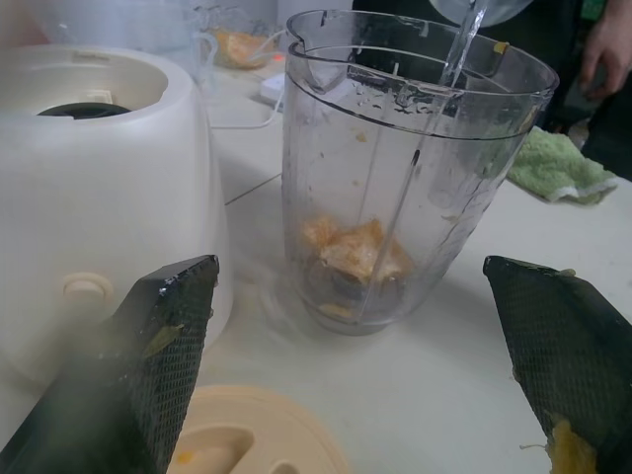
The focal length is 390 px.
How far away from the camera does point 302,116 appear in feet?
0.544

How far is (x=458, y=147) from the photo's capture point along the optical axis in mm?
152

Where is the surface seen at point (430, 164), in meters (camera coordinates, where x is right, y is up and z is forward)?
(0.047, 0.029, 0.156)

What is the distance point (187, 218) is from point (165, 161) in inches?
1.20

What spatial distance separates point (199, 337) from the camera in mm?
85

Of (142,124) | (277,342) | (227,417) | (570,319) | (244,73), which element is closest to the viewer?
(570,319)

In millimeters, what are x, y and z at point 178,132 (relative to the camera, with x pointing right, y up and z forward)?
(-57, 43, 162)

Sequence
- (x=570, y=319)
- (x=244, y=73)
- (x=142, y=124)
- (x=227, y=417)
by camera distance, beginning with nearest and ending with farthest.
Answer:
1. (x=570, y=319)
2. (x=142, y=124)
3. (x=227, y=417)
4. (x=244, y=73)

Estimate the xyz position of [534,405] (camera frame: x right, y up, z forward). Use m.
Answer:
(0.045, -0.035, 0.078)

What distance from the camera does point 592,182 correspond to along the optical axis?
452 mm

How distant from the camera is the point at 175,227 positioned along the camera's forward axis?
6.88 inches

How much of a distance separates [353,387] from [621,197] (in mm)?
477

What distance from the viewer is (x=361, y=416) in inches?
8.52

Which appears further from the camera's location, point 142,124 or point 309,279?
point 309,279

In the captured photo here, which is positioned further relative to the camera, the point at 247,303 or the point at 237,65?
the point at 237,65

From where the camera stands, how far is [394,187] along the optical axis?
165 millimetres

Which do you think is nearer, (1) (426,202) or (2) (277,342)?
(1) (426,202)

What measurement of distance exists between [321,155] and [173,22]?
0.453 meters

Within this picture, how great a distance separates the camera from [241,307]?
0.267m

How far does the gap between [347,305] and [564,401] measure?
0.165 m

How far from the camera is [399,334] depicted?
0.875 feet

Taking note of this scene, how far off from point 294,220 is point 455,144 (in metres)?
0.095

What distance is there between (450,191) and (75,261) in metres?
0.161
